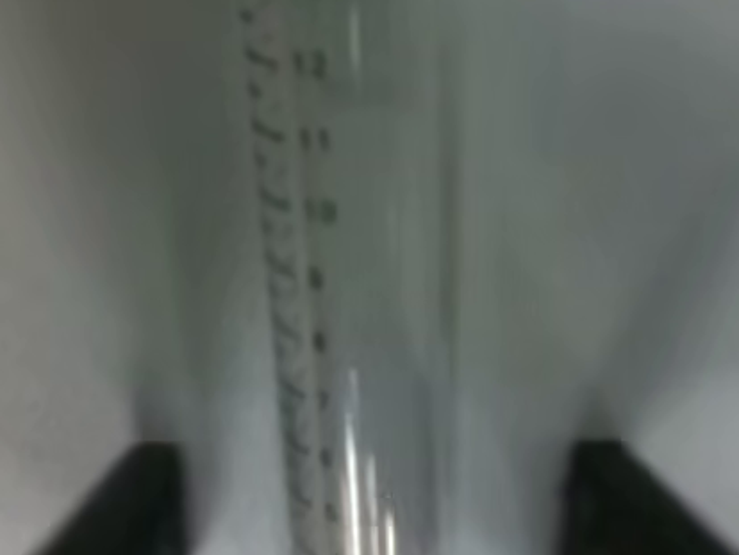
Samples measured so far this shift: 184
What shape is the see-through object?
It is long, straight and cylindrical.
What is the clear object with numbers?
A graduated measuring tube
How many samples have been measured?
184 samples
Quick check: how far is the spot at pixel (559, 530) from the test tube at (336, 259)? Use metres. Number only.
0.034
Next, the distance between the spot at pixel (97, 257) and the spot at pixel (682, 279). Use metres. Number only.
0.061
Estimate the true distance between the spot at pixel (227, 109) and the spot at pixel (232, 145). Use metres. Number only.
0.004
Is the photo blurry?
Yes, the photo is blurry.
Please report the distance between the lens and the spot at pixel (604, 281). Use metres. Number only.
0.114
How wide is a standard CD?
12 centimetres
